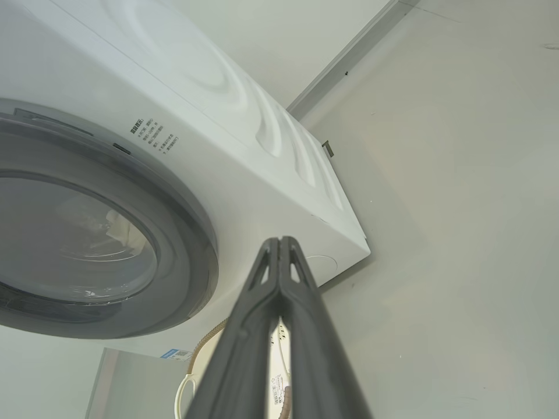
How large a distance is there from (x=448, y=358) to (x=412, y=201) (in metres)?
0.293

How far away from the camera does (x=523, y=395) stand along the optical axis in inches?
13.29

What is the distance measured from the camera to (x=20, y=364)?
104.3 centimetres

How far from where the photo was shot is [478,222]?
1.556 feet

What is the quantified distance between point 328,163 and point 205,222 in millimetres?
455

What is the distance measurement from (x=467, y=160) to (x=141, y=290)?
0.655 meters

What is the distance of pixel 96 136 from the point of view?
0.322 meters

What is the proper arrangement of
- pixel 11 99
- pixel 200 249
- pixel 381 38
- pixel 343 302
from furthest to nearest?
pixel 381 38, pixel 343 302, pixel 200 249, pixel 11 99

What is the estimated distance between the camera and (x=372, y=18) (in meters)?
0.849

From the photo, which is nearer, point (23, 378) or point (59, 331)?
point (59, 331)

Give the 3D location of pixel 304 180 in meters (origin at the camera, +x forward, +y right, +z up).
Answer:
(0.513, 0.044, 0.053)

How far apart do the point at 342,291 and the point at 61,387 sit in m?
1.224

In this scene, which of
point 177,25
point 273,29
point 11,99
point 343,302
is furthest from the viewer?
point 273,29

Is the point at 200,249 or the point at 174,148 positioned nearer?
the point at 174,148

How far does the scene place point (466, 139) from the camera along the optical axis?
22.17 inches

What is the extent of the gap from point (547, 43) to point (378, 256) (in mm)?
534

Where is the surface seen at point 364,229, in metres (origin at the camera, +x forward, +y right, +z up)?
(0.634, 0.187, -0.044)

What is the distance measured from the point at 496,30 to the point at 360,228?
564 millimetres

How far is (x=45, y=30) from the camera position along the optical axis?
0.814 feet

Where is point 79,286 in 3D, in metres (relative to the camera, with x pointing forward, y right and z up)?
(0.532, -0.372, -0.143)

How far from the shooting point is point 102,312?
533 millimetres

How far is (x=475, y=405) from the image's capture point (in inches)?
14.47

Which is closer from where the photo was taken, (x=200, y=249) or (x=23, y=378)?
(x=200, y=249)
